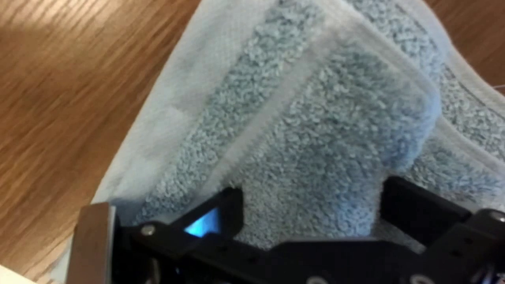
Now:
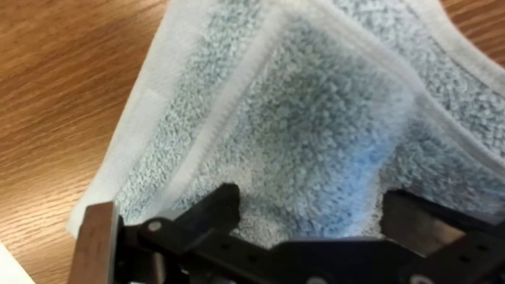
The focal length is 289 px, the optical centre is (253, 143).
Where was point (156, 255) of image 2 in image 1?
on the gripper
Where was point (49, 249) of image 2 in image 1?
out of view
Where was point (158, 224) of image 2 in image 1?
on the gripper
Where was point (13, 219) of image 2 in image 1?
out of view
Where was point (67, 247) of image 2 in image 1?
out of view
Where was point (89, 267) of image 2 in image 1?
on the gripper
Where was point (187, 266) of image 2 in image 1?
on the gripper
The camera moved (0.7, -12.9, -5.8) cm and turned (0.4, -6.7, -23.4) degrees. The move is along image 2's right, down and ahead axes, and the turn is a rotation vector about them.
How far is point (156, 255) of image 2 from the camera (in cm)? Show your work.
In image 1: it moves with the camera, so can't triangulate
Estimated depth ≈ 9.1 cm
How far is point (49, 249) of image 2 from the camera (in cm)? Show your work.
In image 1: out of view, so can't triangulate
Estimated depth ≈ 17.7 cm
